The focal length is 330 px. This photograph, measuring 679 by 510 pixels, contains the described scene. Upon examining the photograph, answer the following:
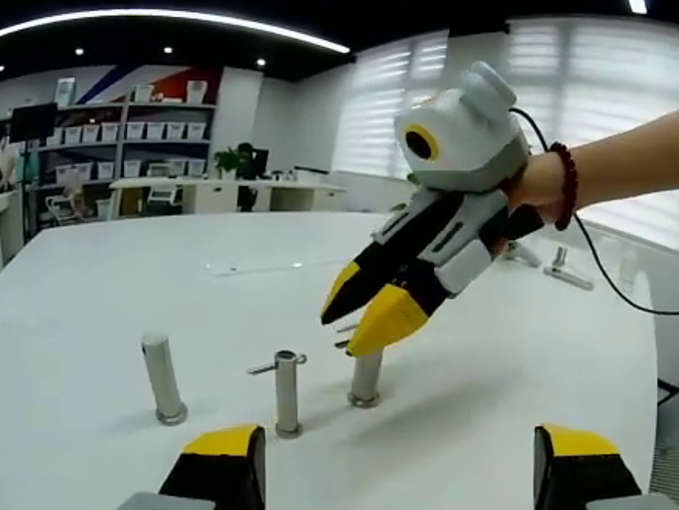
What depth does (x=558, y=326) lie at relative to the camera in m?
0.424

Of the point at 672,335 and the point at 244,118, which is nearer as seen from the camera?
the point at 672,335

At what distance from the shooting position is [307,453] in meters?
0.185

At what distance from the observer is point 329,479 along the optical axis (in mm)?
164

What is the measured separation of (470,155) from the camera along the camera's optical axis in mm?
177

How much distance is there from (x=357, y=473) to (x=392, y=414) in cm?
6.9

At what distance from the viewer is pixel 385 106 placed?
148.71 inches

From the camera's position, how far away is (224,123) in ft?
16.406

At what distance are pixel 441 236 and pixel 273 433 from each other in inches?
6.85

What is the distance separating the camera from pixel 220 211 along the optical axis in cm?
291.3

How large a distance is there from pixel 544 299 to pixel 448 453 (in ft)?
1.613

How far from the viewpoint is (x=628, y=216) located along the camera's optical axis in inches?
64.79

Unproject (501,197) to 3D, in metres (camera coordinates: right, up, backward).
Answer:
(0.097, 0.037, -0.181)

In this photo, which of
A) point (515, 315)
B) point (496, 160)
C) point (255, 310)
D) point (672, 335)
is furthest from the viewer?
point (672, 335)

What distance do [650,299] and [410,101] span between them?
335.0 centimetres

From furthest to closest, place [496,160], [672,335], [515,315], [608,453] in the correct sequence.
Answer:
[672,335]
[515,315]
[496,160]
[608,453]

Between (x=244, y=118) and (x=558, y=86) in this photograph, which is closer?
(x=558, y=86)

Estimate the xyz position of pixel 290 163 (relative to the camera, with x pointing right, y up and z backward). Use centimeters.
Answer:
(-89.0, 161.3, -561.8)

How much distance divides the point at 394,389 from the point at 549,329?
1.007 feet

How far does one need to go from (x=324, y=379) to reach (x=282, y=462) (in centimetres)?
10.1

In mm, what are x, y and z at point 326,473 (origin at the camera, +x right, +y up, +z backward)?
(-13, -132, -169)

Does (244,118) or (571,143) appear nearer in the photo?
(571,143)

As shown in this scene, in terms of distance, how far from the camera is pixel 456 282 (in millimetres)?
183
